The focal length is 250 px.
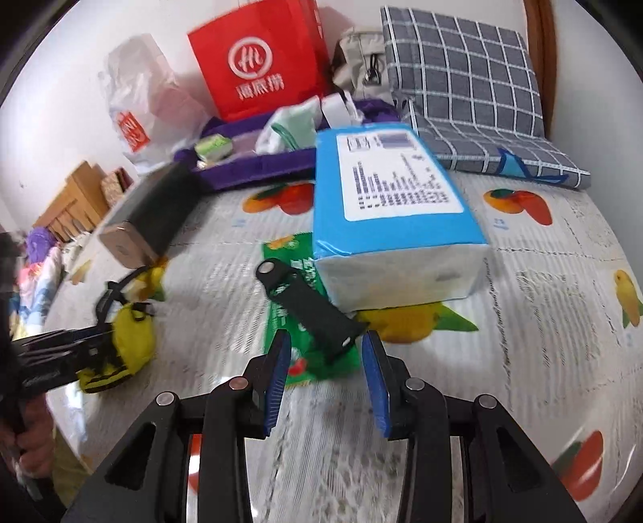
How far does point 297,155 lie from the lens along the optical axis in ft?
0.770

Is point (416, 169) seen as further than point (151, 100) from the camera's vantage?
No

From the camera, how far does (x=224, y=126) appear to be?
394 millimetres

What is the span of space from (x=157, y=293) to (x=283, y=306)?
0.145m

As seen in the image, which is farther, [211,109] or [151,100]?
[211,109]

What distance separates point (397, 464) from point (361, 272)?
101mm

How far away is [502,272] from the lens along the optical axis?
0.484 feet

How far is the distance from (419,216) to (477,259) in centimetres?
3.9

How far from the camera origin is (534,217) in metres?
0.172

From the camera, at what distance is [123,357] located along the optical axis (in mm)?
133

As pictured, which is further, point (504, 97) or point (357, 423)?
point (504, 97)

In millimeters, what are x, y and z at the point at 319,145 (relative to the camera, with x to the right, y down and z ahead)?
(-6, -104, 182)

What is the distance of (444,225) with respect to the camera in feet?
0.358

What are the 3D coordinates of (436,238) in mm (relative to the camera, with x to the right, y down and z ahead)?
(51, -16, 106)

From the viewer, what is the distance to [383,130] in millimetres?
181

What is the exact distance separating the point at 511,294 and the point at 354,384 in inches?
4.80

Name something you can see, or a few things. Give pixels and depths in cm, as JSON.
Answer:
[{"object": "blue tissue pack", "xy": [394, 209], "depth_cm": 11.9}, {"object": "black strap", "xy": [314, 309], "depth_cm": 14.4}]

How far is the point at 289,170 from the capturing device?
9.52 inches
